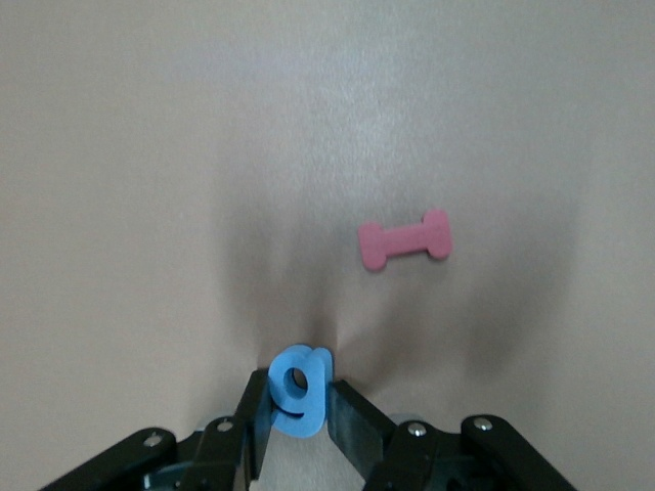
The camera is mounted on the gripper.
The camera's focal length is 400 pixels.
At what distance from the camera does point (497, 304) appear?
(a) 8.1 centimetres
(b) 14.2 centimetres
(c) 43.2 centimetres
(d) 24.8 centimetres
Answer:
b
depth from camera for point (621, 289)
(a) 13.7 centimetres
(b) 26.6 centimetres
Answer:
a
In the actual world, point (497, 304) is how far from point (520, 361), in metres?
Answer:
0.023 metres
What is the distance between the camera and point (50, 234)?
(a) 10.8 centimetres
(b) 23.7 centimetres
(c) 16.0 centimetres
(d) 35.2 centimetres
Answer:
c
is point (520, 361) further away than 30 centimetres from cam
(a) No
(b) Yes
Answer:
a
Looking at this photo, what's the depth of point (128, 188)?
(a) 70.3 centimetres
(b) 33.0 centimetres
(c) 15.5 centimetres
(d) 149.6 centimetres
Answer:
c
